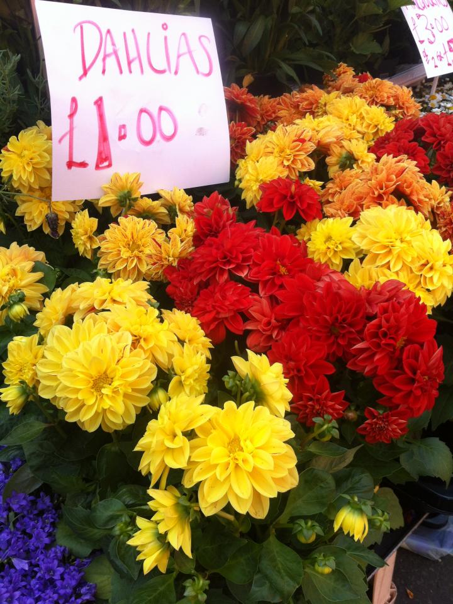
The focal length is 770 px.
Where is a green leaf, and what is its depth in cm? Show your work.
Pixel: (309, 494)
Opposite edges: (282, 521), (329, 474)
Size in the image = √((329 − 282)² + (521 − 474)²) = 66 px
Physical size ≈ 6.4 cm
Depth = focal length × physical size ÷ size in the image = 770 × 6.4 ÷ 66 = 74.7 cm
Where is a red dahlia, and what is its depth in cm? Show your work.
Pixel: (391, 336)
Opposite edges: (355, 370), (424, 305)
Size in the image = √((424 − 355)² + (370 − 305)²) = 95 px
Physical size ≈ 9.5 cm
Depth = focal length × physical size ÷ size in the image = 770 × 9.5 ÷ 95 = 77.0 cm
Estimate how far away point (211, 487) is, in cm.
65.2
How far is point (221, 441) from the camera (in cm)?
66.1
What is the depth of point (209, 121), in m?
1.115
